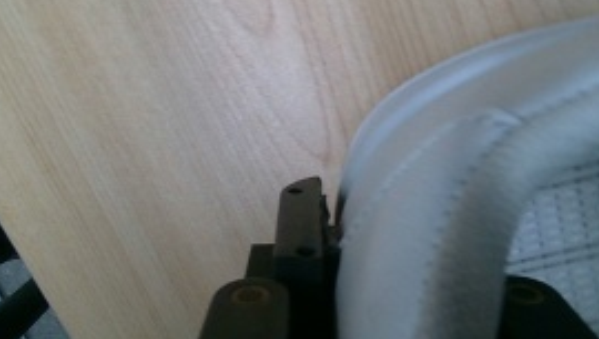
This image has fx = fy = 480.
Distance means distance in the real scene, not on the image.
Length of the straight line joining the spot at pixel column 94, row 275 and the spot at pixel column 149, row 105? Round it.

Just about 3 in.

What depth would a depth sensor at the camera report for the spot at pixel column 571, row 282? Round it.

Maybe 5 in.

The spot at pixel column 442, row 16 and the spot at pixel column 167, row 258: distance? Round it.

Approximately 4 in.

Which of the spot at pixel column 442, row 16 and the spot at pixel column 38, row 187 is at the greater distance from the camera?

That would be the spot at pixel column 38, row 187.

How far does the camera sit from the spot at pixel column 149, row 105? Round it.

It's roughly 6 in from the lens.

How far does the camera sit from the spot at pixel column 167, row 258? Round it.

6 in or so.

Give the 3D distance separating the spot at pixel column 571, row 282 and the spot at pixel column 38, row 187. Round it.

That's roughly 7 in.

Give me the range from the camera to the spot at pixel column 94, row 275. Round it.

That's 7 in.

